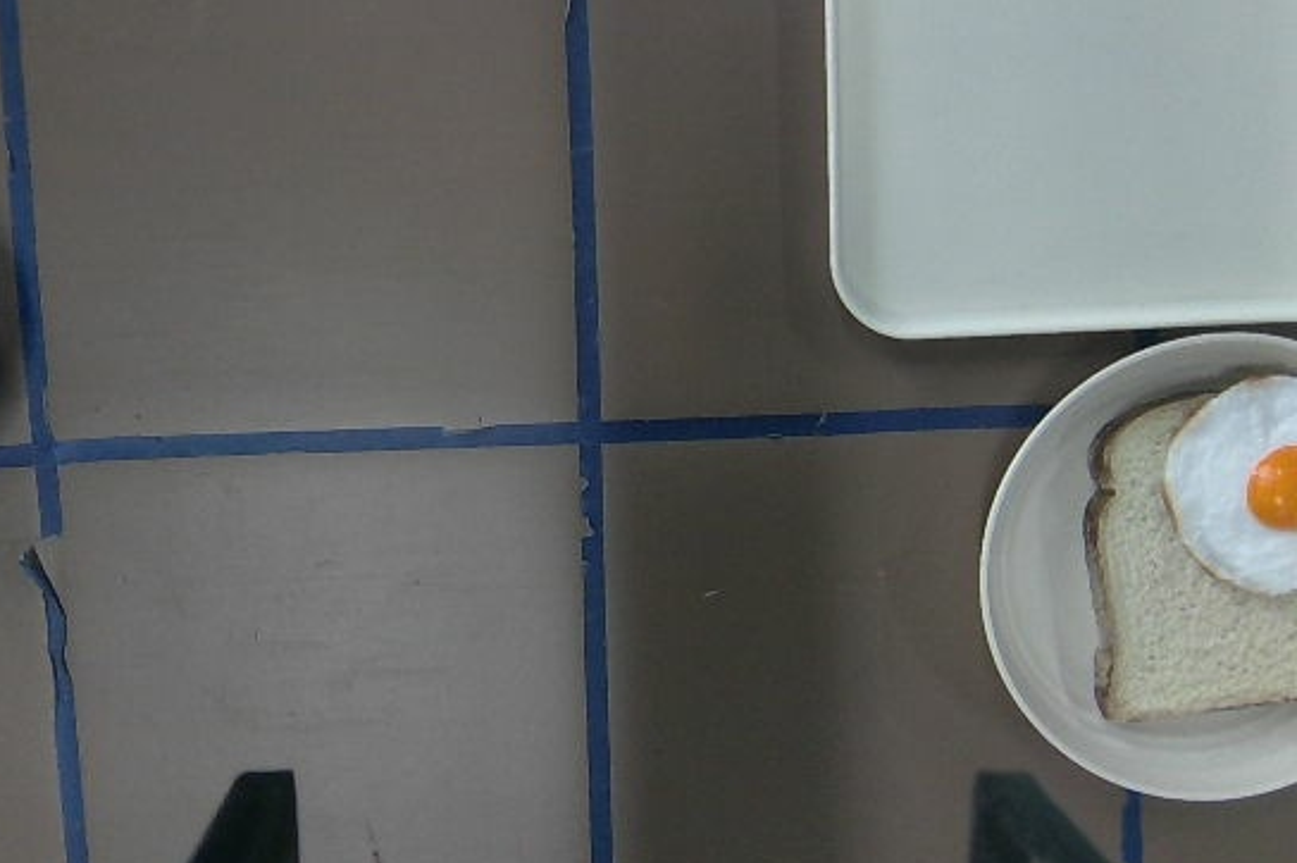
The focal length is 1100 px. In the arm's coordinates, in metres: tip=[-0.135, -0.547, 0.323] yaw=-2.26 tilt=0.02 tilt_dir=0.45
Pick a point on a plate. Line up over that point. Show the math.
Plate: pixel (1035, 582)
Going straight down, the gripper lands at: (583, 460)
Offset right in the image ≈ 0.196 m
Offset up in the image ≈ -0.054 m
Image right, in the arm's axes = (cos(yaw), sin(yaw)) = (cos(-2.26), sin(-2.26)) = (-0.636, -0.772)
Image up, in the arm's axes = (-sin(yaw), cos(yaw)) = (0.772, -0.636)
Move = offset right · image right + offset up · image up = 0.196 · (-0.636, -0.772) + (-0.054) · (0.772, -0.636) = (-0.166, -0.117) m
Target = tip + move = (-0.135, -0.547) + (-0.166, -0.117) = (-0.301, -0.664) m
Length of the move = √((-0.166)² + (-0.117)²) = 0.203 m
Lined up before moving (within 0.02 m)? 0.203 ≥ 0.02, so no
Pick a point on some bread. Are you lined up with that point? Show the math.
Bread: pixel (1193, 642)
Going straight down, the gripper lands at: (583, 460)
Offset right in the image ≈ 0.258 m
Offset up in the image ≈ -0.077 m
Image right, in the arm's axes = (cos(yaw), sin(yaw)) = (cos(-2.26), sin(-2.26)) = (-0.636, -0.772)
Image up, in the arm's axes = (-sin(yaw), cos(yaw)) = (0.772, -0.636)
Move = offset right · image right + offset up · image up = 0.258 · (-0.636, -0.772) + (-0.077) · (0.772, -0.636) = (-0.224, -0.150) m
Target = tip + move = (-0.135, -0.547) + (-0.224, -0.150) = (-0.359, -0.697) m
Length of the move = √((-0.224)² + (-0.150)²) = 0.270 m
Lined up (within 0.02 m)? 0.270 ≥ 0.02, so no
